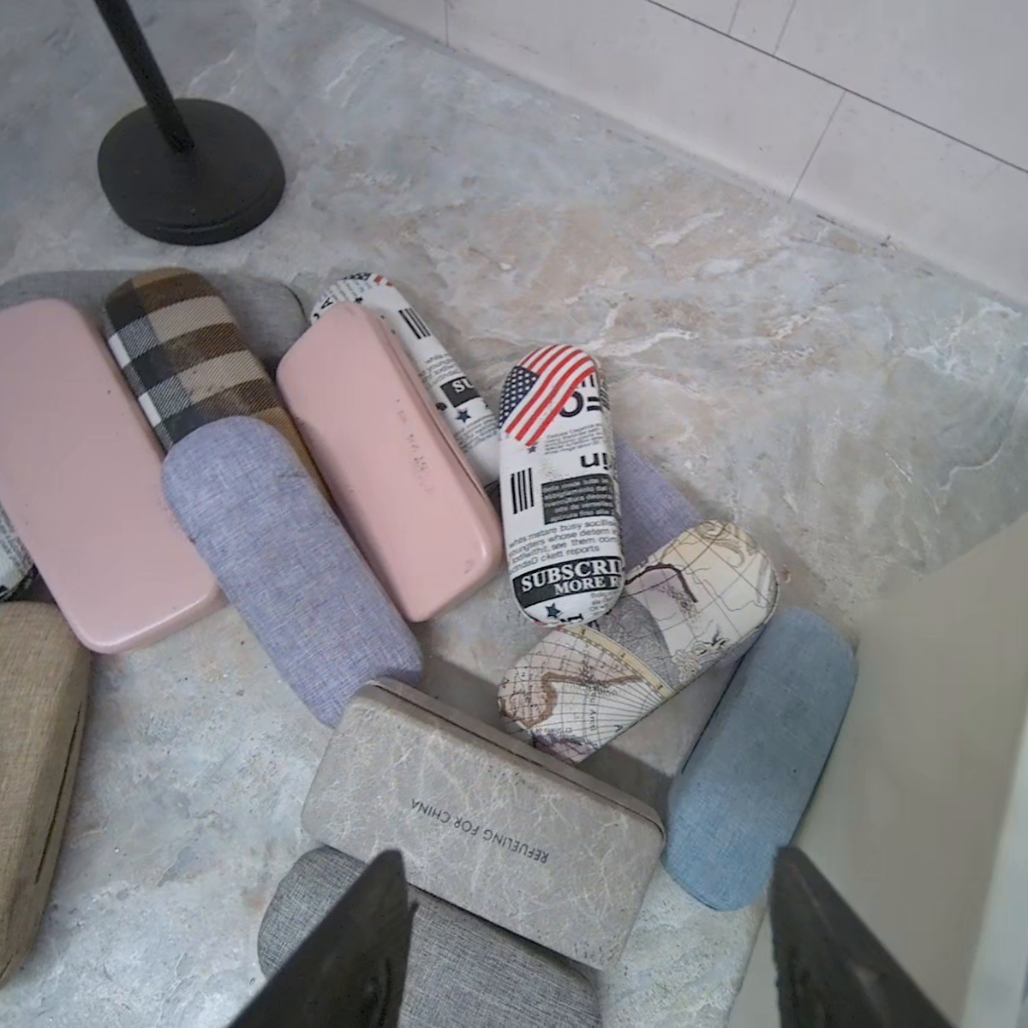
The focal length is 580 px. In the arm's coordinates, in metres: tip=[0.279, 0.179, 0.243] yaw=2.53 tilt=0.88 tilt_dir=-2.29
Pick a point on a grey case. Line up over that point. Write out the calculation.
Grey case: pixel (480, 829)
Where the gripper would land: (534, 835)
Offset right in the picture ≈ -0.025 m
Offset up in the picture ≈ 0.002 m
Picture right, in the arm's axes = (cos(yaw), sin(yaw)) = (cos(2.53), sin(2.53)) = (-0.819, 0.574)
Picture up, in the arm's axes = (-sin(yaw), cos(yaw)) = (-0.574, -0.819)
Move = offset right · picture right + offset up · picture up = -0.025 · (-0.819, 0.574) + 0.002 · (-0.574, -0.819) = (0.019, -0.016) m
Target = tip + move = (0.279, 0.179) + (0.019, -0.016) = (0.298, 0.163) m
Length of the move = √(0.019² + (-0.016)²) = 0.025 m
Already lined up (within 0.02 m)? 0.025 ≥ 0.02, so no
